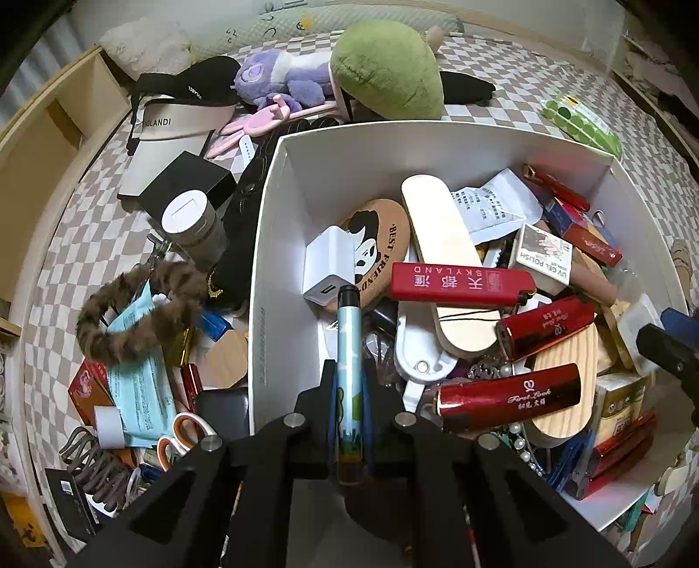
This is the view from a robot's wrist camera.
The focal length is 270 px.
Between the surface at (555,427) and the pale-blue pen-shaped tube near (348,376), how far is it?
Looks like 11.2 cm.
What's the camera's distance to the pale-blue pen-shaped tube near (348,376)?
Roughly 9.8 cm from the viewpoint.
Tell me how far into the scene the surface at (261,362) sits, measured from the camera.
Roughly 10.7 cm.
Could you estimate how far the surface at (512,388) is from the camera?
Somewhere near 9.9 cm.
How far does the surface at (532,357) lie from the point of view of this shot?
About 11.7 cm.
Let me know the depth of the surface at (245,164).
Roughly 30.3 cm.
The surface at (555,427) and the surface at (404,213): which one is nearer to the camera?
The nearer one is the surface at (555,427).
